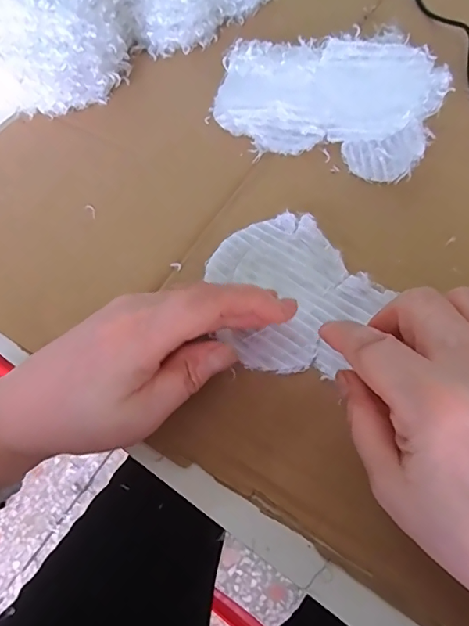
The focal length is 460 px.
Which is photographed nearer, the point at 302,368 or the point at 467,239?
the point at 302,368

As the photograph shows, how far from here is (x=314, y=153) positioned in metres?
0.333

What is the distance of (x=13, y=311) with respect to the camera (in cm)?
29.5

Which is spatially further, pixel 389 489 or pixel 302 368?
pixel 302 368

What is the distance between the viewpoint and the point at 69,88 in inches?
13.78

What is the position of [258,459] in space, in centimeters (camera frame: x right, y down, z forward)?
(1.2, 7.6, 24.0)

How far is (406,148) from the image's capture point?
312mm

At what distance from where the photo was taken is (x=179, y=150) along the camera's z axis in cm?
34.7

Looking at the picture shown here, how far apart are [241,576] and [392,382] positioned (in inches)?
35.12

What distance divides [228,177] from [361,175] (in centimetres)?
9.3

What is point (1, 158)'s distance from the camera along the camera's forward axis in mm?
355

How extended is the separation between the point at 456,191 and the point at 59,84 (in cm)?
29.3

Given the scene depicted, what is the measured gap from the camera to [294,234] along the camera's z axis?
0.294m

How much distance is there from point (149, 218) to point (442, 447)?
0.236 metres

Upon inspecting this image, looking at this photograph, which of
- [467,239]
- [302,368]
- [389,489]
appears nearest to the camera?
[389,489]

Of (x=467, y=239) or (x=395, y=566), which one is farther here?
(x=467, y=239)

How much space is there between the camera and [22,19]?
0.325 meters

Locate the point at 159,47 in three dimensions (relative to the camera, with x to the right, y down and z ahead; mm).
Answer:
(-63, -222, 388)

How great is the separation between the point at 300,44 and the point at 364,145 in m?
0.085

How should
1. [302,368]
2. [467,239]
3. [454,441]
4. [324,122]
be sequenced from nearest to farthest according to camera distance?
[454,441] < [302,368] < [467,239] < [324,122]

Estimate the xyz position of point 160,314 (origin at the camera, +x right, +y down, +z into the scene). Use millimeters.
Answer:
(-32, 1, 202)

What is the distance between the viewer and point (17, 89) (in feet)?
1.147

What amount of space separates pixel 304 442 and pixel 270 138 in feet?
0.712
